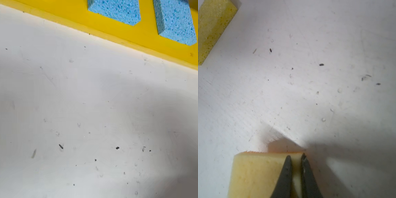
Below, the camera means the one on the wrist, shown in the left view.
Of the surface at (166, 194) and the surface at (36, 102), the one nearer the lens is the surface at (36, 102).
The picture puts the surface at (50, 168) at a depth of 22.3 centimetres.
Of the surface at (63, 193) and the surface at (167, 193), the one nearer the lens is the surface at (63, 193).
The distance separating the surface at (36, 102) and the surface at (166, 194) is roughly 18.9 centimetres.
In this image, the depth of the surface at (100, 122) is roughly 26.9 centimetres.
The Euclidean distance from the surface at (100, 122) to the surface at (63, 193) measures 8.2 centimetres.
